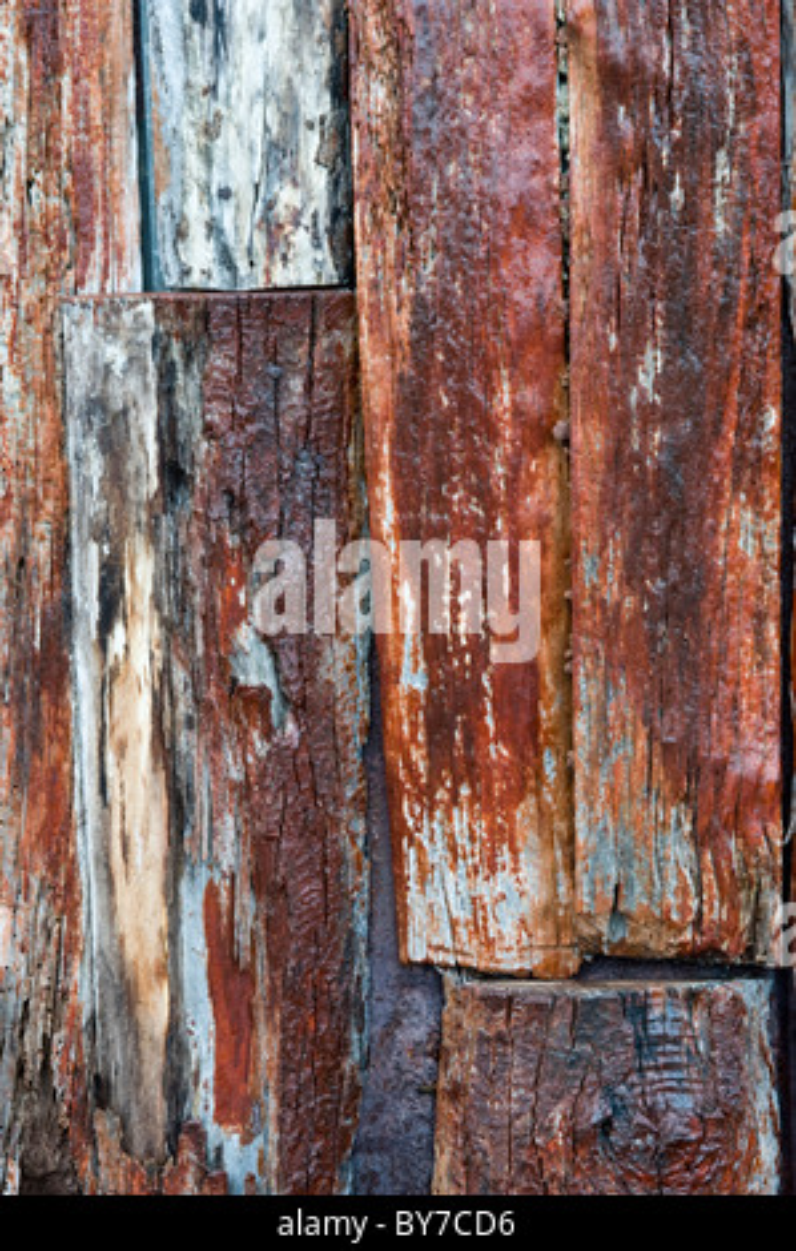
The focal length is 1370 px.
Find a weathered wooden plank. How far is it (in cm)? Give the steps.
Location: (219, 733)
Opposite edges: (195, 302), (235, 1188)
Size in pixels = sqrt((235 - 195)**2 + (1188 - 302)**2) = 887 px
True size ~ 65.0 cm
Depth = focal length * true size / size in pixels = 1370 * 65.0 / 887 = 100.4 cm
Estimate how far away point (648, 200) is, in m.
0.935
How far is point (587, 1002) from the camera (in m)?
0.969
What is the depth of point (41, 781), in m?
1.051
